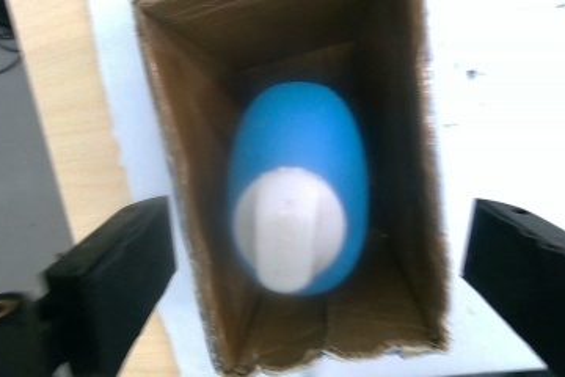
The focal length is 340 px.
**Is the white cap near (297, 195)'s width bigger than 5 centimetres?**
no

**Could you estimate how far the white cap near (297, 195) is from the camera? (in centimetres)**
9.4

